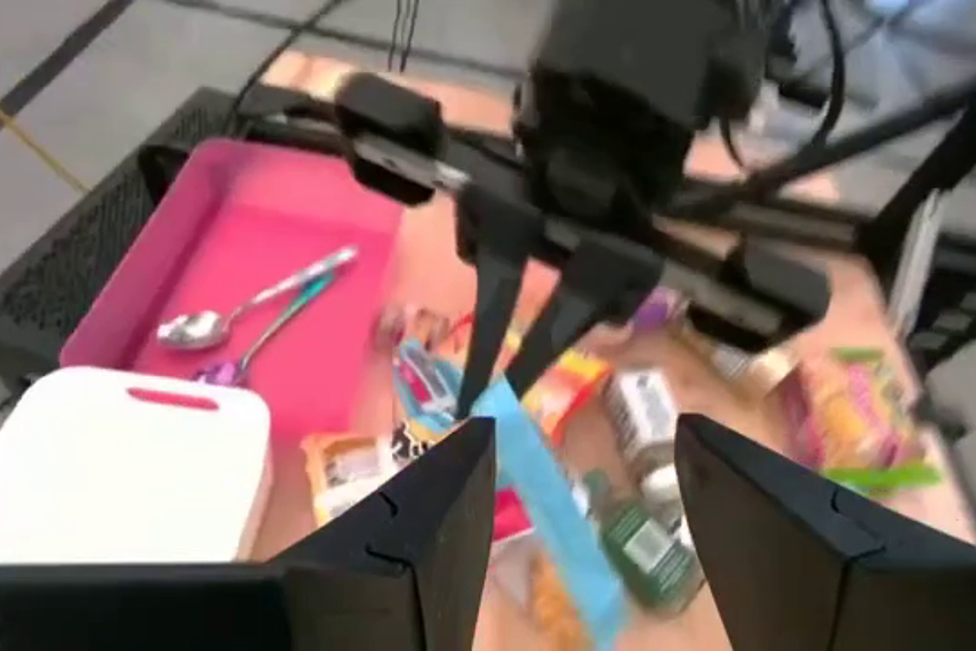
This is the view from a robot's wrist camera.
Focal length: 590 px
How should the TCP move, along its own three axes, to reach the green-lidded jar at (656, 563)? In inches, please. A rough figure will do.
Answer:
3 right, 9 down, 9 forward
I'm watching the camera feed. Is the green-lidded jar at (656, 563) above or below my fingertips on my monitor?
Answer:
below
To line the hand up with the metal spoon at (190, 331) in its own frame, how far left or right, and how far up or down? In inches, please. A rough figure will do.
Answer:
11 left, 4 down
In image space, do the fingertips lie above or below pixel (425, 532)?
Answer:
above
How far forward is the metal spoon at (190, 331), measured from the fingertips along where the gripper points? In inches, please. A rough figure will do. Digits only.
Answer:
13
